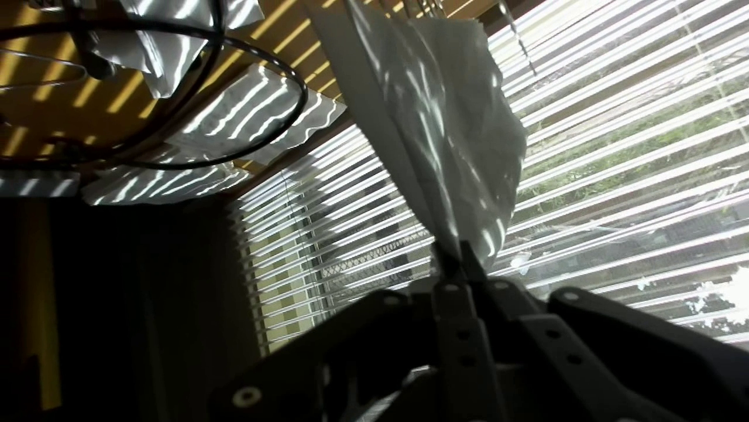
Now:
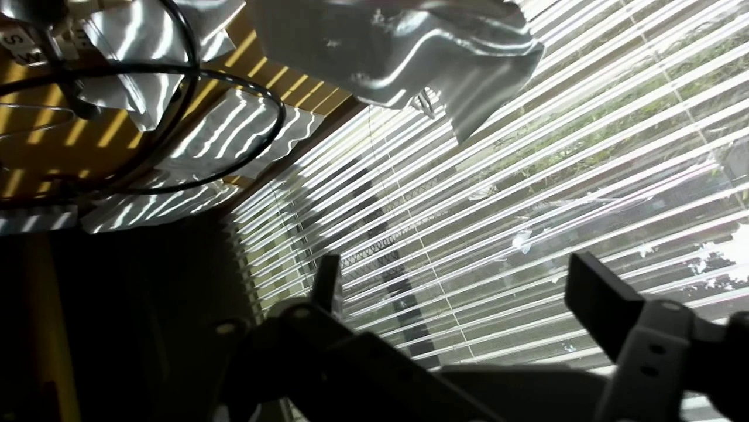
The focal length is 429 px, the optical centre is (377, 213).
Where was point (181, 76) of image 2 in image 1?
[204, 41]
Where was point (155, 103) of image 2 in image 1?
[174, 68]
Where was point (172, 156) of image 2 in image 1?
[184, 130]
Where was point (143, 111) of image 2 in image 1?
[159, 75]
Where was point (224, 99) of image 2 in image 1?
[245, 75]
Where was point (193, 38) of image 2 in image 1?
[221, 1]
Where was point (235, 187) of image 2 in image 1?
[245, 173]
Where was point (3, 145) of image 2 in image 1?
[6, 98]
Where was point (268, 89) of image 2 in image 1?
[293, 68]
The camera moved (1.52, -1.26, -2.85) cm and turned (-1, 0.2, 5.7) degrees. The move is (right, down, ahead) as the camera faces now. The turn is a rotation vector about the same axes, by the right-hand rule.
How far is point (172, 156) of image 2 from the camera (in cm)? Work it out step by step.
Same point in image 1: (184, 130)
Lens distortion: small
Corrected for the turn = (184, 130) rotated by (1, -0.2, -5.7) degrees = (174, 142)
Parallax in y = 142 - 156 = -14 px
Pixels from centre = 142 - 213 = -71 px
Depth = (focal length * move down - pixels from centre * move ahead) / parallax = (429 * (-1.26) - (-71) * (-2.85)) / (-14) = (-540.54 - 202.35) / (-14) = -742.89 / (-14) = 53.1 cm
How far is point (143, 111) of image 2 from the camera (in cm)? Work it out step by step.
Same point in image 1: (159, 75)
Lens distortion: small
Corrected for the turn = (159, 75) rotated by (1, -0.2, -5.7) degrees = (143, 89)
Parallax in y = 89 - 111 = -22 px
Pixels from centre = 89 - 213 = -124 px
Depth = (focal length * move down - pixels from centre * move ahead) / parallax = (429 * (-1.26) - (-124) * (-2.85)) / (-22) = (-540.54 - 353.4) / (-22) = -893.94 / (-22) = 40.6 cm
